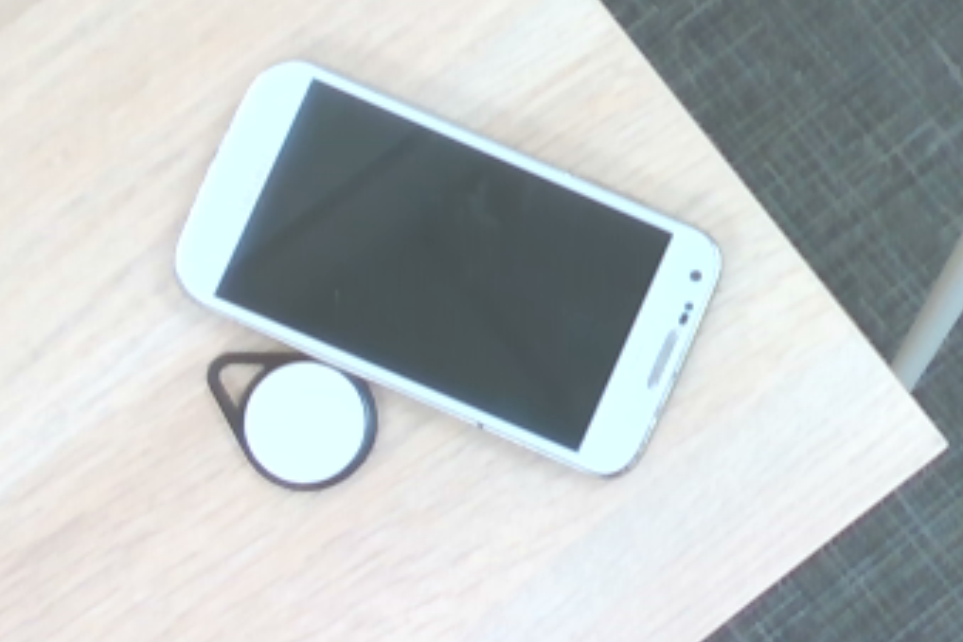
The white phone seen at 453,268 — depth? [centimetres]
Approximately 42.1 cm.
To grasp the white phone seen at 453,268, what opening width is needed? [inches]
It measures about 2.5 in.
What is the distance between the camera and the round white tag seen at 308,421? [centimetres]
The depth is 42.2 cm.
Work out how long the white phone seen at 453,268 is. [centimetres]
I make the white phone seen at 453,268 about 12.6 cm.
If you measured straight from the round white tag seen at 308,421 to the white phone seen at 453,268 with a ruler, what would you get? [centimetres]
That's roughly 5.2 cm.
